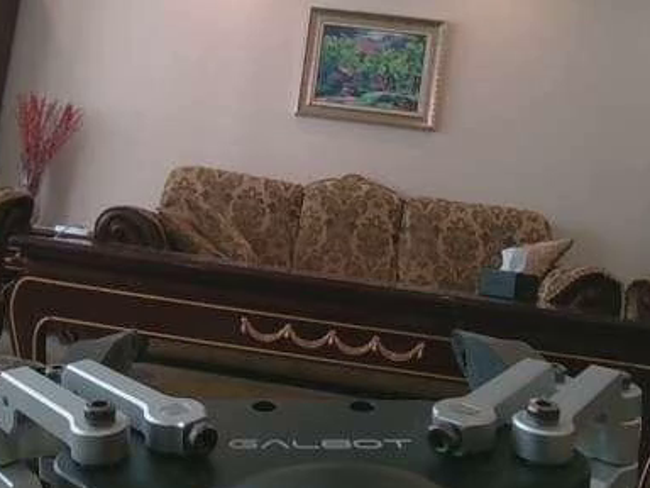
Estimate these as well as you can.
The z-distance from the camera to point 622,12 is three hundred seventy-nine centimetres.
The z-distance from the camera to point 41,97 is three hundred seventy-nine centimetres.
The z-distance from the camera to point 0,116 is three hundred seventy-eight centimetres.
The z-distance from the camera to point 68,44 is three hundred seventy-nine centimetres.
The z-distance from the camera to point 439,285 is three hundred twenty-three centimetres.
